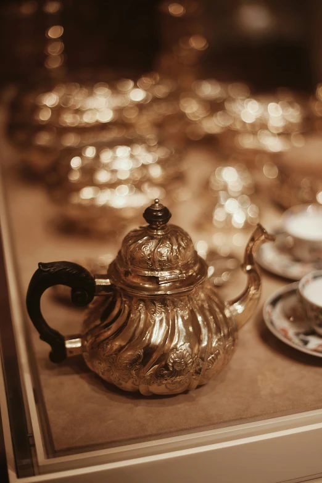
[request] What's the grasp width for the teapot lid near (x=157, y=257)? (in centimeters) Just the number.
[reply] 8.0
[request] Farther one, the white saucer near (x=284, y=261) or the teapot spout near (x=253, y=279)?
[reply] white saucer
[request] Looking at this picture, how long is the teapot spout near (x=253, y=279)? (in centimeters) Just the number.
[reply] 9.7
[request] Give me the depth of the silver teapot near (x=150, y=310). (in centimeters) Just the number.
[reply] 71.1
